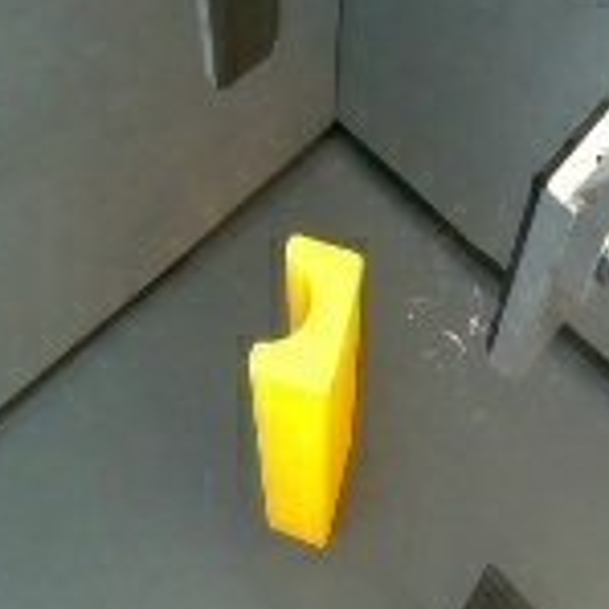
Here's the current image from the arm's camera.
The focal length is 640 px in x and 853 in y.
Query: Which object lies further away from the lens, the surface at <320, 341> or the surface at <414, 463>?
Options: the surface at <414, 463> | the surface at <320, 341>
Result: the surface at <414, 463>
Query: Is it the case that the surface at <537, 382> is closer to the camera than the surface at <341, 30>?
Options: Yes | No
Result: Yes
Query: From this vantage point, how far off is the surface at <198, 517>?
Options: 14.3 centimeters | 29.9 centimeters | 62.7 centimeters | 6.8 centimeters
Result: 29.9 centimeters
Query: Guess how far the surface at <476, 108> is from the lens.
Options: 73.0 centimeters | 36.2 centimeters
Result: 36.2 centimeters
